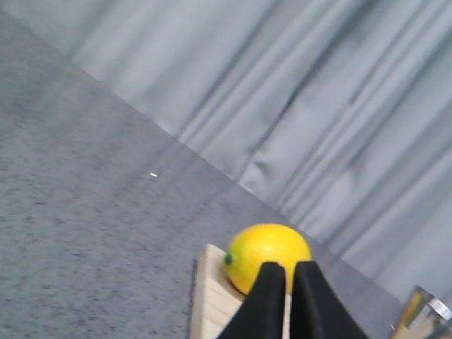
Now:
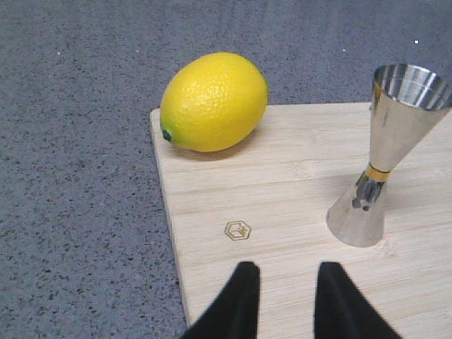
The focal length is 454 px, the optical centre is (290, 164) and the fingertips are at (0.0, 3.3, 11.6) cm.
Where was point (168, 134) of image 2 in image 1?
[232, 258]
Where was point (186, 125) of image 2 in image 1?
[250, 257]
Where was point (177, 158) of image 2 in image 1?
[218, 283]
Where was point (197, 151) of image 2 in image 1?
[233, 288]
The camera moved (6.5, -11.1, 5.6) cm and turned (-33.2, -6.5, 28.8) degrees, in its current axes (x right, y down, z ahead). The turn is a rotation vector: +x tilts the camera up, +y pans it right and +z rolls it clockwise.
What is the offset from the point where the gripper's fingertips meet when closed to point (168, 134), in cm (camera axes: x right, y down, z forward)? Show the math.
Match in image 1: (232, 258)
Lens distortion: small
With the camera's turn undone = (232, 258) rotated by (33.2, 6.5, -28.8) degrees = (268, 1)
Disparity in y = 1 − 134 = -133 px
Pixels from centre = 1 − 164 = -163 px
Depth = (focal length × move down − pixels from centre × move ahead) / disparity = (454 × (-11.1) − (-163) × 5.6) / (-133) = (-5039.4 − (-912.8)) / (-133) = -4126.6 / (-133) = 31.0 cm
Right of the camera = (x − centre x) × depth / focal length = (168 − 290) × 31.0 / 454 = -8.3 cm
Down from the camera = (y − centre y) × depth / focal length = (134 − 164) × 31.0 / 454 = -2.0 cm
From the fingertips = (right, down, depth) − fingertips = (-8.3, -2.0, 31.0) − (0.0, 3.3, 11.6) = (-8.3, -5.3, 19.4) cm
Between the fingers? no
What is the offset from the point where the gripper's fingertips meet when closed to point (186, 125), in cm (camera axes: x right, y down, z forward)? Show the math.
Match in image 1: (250, 257)
Lens distortion: small
With the camera's turn undone = (250, 257) rotated by (33.2, 6.5, -28.8) degrees = (284, -9)
Disparity in y = -9 − 125 = -134 px
Pixels from centre = -9 − 164 = -173 px
Depth = (focal length × move down − pixels from centre × move ahead) / disparity = (454 × (-11.1) − (-173) × 5.6) / (-134) = (-5039.4 − (-968.8)) / (-134) = -4070.6 / (-134) = 30.4 cm
Right of the camera = (x − centre x) × depth / focal length = (186 − 290) × 30.4 / 454 = -7.0 cm
Down from the camera = (y − centre y) × depth / focal length = (125 − 164) × 30.4 / 454 = -2.6 cm
From the fingertips = (right, down, depth) − fingertips = (-7.0, -2.6, 30.4) − (0.0, 3.3, 11.6) = (-7.0, -5.9, 18.8) cm
Between the fingers? no
